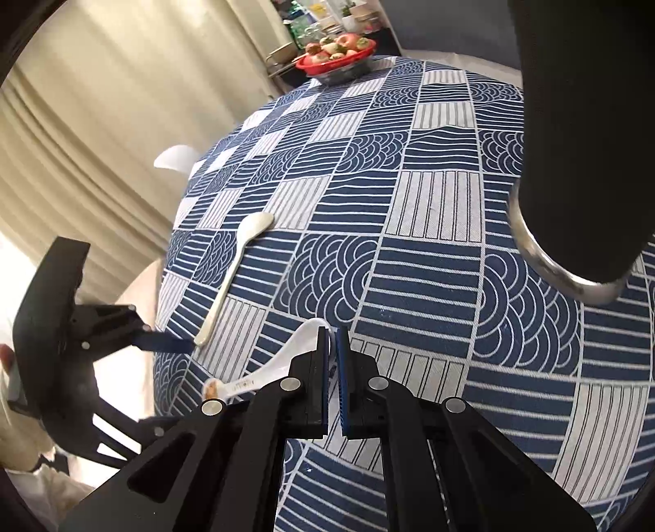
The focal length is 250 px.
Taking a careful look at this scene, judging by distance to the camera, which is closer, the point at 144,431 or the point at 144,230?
the point at 144,431

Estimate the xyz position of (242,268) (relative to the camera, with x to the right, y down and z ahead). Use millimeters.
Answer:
(-83, -4, 237)

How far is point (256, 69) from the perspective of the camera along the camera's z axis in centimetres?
86.1

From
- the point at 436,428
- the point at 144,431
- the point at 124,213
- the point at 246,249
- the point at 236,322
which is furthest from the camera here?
the point at 124,213

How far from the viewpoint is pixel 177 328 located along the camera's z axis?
0.24 meters

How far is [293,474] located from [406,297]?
135mm

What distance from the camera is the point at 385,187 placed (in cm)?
20.7

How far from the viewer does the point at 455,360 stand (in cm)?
11.8

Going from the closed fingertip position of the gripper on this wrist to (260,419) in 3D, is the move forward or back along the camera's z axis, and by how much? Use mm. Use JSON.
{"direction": "back", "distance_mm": 68}

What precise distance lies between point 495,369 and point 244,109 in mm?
1374

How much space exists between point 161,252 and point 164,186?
0.50m

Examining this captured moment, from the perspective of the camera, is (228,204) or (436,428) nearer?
(436,428)

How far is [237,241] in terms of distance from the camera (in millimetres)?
247

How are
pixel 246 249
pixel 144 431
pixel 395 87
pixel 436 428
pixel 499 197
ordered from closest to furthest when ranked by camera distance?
pixel 436 428, pixel 144 431, pixel 499 197, pixel 246 249, pixel 395 87

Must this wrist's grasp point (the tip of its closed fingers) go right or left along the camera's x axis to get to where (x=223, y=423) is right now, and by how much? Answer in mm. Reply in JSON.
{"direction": "left", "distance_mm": 32}

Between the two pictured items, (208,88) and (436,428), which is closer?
(436,428)

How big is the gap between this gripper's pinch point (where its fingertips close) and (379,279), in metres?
0.06

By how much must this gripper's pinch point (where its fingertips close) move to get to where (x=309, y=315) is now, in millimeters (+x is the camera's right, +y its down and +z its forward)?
(-13, -6, 47)

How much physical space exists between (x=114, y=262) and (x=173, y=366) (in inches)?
68.80

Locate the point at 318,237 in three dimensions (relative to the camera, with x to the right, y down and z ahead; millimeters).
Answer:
(-7, -29, 211)

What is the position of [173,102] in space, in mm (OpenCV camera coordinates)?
(-768, -851, 870)

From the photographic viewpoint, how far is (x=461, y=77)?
0.859 ft

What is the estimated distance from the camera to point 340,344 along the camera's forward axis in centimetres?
10.6

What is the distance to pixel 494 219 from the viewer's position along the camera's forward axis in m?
0.14

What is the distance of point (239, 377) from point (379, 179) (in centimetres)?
20.6

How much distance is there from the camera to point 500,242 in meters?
0.14

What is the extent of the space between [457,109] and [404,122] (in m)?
0.07
